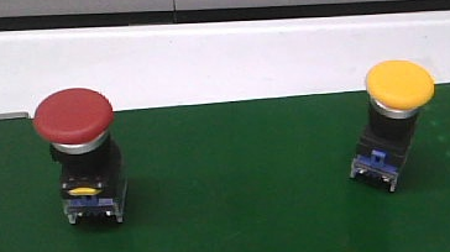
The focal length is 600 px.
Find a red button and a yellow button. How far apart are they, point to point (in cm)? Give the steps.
Red button: pixel (73, 116), depth ≈ 30.0 cm
Yellow button: pixel (401, 85), depth ≈ 32.0 cm
Gap in the image plane ≈ 16.6 cm
Depth gap = 32.0 − 30.0 = 2.0 cm
Distance = √(gap in the image plane² + depth gap²) = √(16.6² + 2.0²) = 16.7 cm
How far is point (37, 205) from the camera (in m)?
0.356
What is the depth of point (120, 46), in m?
0.565
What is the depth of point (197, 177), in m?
0.376
